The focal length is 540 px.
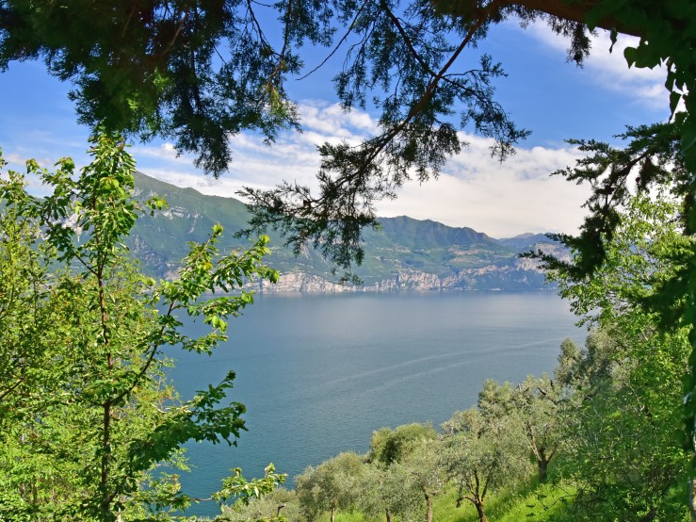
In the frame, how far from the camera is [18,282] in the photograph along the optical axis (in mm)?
7127

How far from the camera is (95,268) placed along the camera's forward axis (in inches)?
161

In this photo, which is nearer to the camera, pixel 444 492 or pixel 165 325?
pixel 165 325

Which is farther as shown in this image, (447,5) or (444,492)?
(444,492)

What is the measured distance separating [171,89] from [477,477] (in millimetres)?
18363

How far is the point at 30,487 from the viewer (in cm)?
1002

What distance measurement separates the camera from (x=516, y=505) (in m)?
20.0

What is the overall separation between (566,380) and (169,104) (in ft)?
123

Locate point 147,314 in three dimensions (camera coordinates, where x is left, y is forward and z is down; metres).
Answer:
(3.88, 10.59, 1.05)

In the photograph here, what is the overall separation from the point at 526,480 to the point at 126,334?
21618 mm

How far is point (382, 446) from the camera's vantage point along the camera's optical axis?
39382 millimetres

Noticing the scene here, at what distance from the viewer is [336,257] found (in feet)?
14.7

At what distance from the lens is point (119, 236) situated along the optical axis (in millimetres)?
4190

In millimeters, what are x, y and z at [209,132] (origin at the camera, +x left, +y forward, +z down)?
(1023, 4099, -945)

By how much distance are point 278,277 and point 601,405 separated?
12841 mm

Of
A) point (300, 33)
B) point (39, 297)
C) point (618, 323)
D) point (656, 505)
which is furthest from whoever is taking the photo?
point (618, 323)

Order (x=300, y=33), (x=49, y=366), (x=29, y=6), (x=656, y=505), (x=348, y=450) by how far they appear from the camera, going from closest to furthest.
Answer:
(x=29, y=6) → (x=300, y=33) → (x=49, y=366) → (x=656, y=505) → (x=348, y=450)

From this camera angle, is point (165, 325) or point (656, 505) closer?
point (165, 325)

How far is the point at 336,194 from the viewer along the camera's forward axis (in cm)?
437

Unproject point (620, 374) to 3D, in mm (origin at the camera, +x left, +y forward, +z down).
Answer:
(-8421, 16263, 3526)

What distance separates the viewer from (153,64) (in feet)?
10.8

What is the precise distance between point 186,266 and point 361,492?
96.6 feet

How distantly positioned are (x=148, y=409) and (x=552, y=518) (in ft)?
46.7
